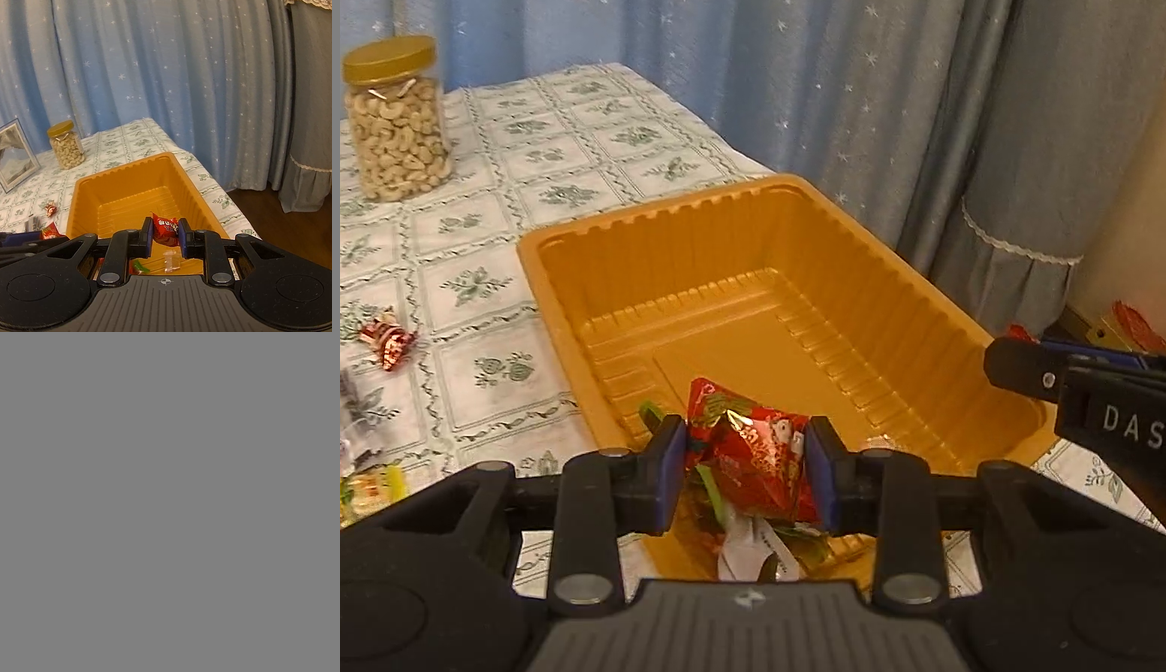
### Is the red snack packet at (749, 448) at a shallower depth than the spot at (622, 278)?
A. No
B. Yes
B. Yes

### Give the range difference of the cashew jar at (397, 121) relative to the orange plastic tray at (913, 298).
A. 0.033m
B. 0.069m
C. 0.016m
B. 0.069m

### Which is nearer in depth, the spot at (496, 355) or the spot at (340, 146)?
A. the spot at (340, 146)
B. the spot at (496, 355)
B. the spot at (496, 355)

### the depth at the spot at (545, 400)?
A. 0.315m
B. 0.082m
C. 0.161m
A. 0.315m

